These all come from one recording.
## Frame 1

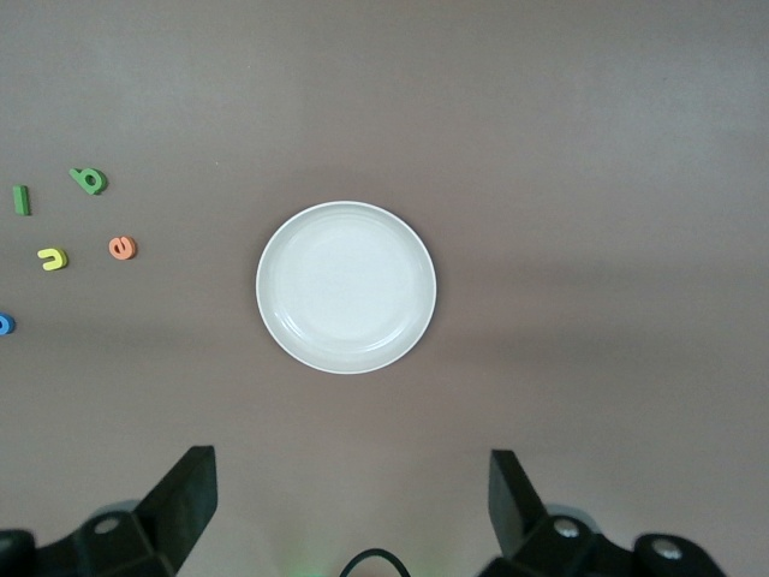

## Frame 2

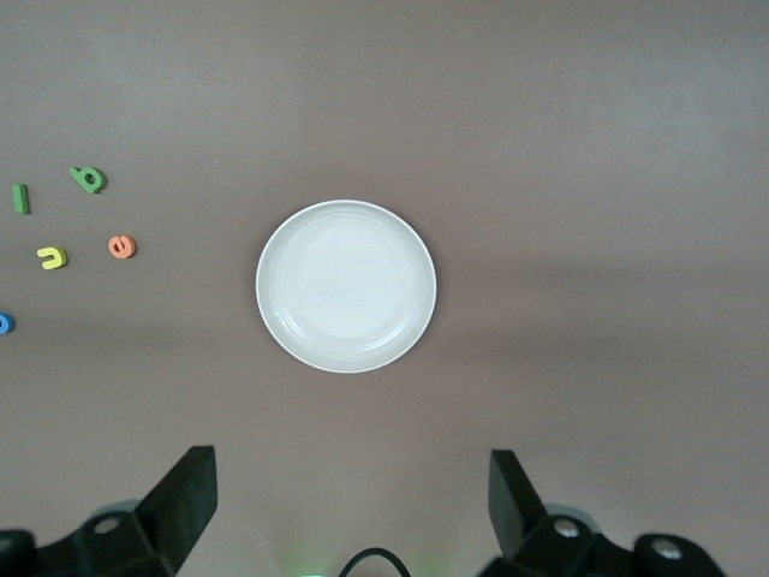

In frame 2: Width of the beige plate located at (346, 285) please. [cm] around 20.1 cm
